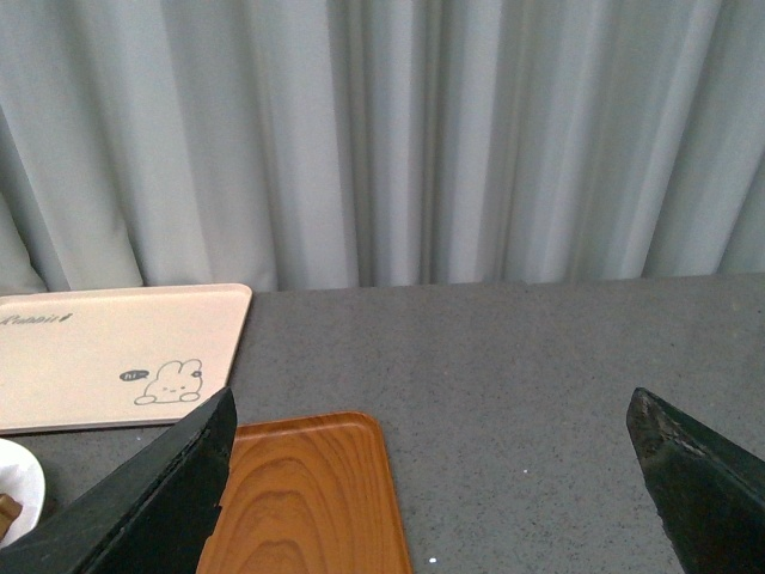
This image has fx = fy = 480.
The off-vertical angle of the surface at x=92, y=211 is 5 deg.
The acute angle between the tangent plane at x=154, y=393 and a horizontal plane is 2 deg.
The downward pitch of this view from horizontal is 29 deg.
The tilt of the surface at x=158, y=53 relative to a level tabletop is 85 deg.
